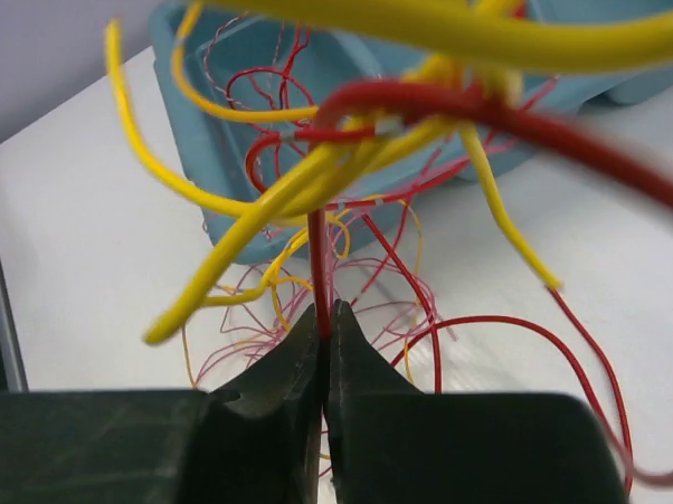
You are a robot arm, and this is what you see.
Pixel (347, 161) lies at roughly 86 mm from the camera.
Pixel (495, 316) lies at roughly 274 mm from the camera.
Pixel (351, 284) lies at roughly 311 mm from the camera.
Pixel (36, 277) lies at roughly 398 mm from the camera.
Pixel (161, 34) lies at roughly 357 mm from the camera.
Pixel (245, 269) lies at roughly 342 mm from the camera.
